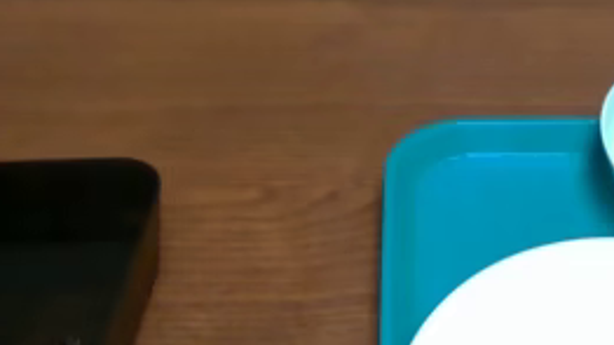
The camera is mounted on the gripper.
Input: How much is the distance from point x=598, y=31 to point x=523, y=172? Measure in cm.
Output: 19.7
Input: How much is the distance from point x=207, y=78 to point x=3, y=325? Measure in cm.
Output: 21.8
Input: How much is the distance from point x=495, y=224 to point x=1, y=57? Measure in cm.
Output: 36.9
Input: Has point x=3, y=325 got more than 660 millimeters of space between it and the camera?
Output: no
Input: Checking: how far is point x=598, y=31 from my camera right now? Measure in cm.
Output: 53.3
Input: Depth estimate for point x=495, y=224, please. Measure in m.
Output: 0.368
